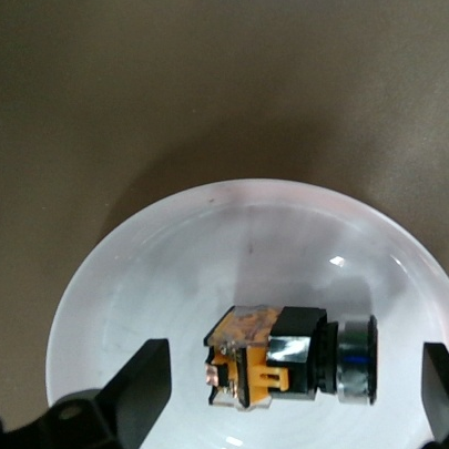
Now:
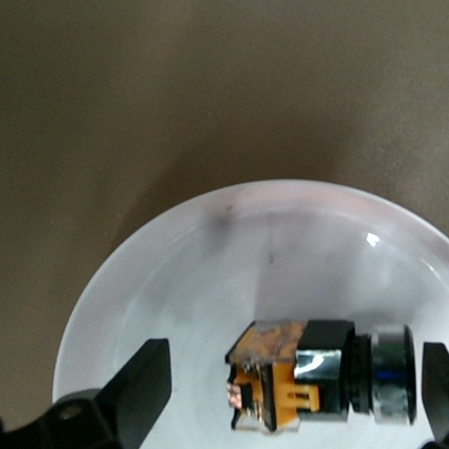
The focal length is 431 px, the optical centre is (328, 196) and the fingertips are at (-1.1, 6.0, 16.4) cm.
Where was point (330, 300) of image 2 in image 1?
[304, 289]
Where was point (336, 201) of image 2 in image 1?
[312, 199]
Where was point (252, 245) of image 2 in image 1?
[232, 236]
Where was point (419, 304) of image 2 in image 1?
[387, 295]
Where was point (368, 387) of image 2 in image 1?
[333, 370]
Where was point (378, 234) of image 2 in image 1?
[351, 230]
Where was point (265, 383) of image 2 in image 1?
[240, 364]
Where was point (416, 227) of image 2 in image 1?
[386, 226]
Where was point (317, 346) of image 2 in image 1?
[288, 332]
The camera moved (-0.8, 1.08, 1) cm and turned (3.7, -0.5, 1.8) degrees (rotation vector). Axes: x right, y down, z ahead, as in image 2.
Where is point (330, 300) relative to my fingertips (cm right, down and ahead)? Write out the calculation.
Same point in image 1: (304, 289)
Lens distortion: small
Corrected for the turn = (304, 289) rotated by (-3.7, 0.5, -1.8) degrees = (311, 319)
Shift in x = 311 - 330 = -19 px
Pixels from centre = 311 - 328 = -17 px
Depth = (focal length * move right - pixels from centre * move ahead) / shift = (431 * (-0.8) - (-17) * 1) / (-19) = (-344.8 - (-17)) / (-19) = -327.8 / (-19) = 17.3 cm
Right of the camera = (x - centre x) * depth / focal length = (330 - 328) * 17.3 / 431 = 0.1 cm
Down from the camera = (y - centre y) * depth / focal length = (300 - 196) * 17.3 / 431 = 4.2 cm
From the fingertips = (right, down, depth) - fingertips = (0.1, 4.2, 17.3) - (-1.1, 6.0, 16.4) = (1.2, -1.8, 0.9) cm
Would the fingertips close on that exact spot? maybe
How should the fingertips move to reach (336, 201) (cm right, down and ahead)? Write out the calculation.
Same point in image 1: (312, 199)
Lens distortion: small
Corrected for the turn = (312, 199) rotated by (-3.7, 0.5, -1.8) degrees = (316, 227)
Shift in y = 227 - 201 = 26 px
Pixels from centre = 227 - 196 = 31 px
Depth = (focal length * move down - pixels from centre * move ahead) / shift = (431 * 1.08 - 31 * 1) / 26 = (465.48 - 31) / 26 = 434.48 / 26 = 16.7 cm
Right of the camera = (x - centre x) * depth / focal length = (336 - 328) * 16.7 / 431 = 0.3 cm
Down from the camera = (y - centre y) * depth / focal length = (201 - 196) * 16.7 / 431 = 0.2 cm
From the fingertips = (right, down, depth) - fingertips = (0.3, 0.2, 16.7) - (-1.1, 6.0, 16.4) = (1.4, -5.8, 0.3) cm
Would the fingertips close on that exact spot? no
